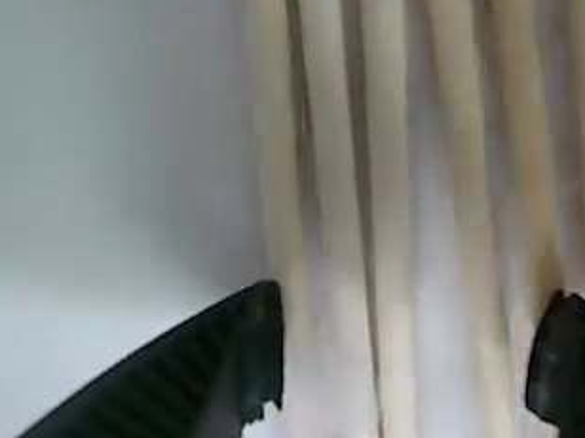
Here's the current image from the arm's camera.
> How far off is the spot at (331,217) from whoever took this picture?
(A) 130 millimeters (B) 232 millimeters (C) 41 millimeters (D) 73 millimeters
A
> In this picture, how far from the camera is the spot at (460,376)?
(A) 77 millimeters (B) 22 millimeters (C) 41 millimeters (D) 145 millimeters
D
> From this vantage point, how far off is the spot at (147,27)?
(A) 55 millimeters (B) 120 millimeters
B
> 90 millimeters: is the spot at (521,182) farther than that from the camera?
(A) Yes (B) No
A
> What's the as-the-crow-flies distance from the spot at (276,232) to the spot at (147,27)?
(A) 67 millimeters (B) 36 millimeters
B
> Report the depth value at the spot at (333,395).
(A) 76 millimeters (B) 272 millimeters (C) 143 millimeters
C
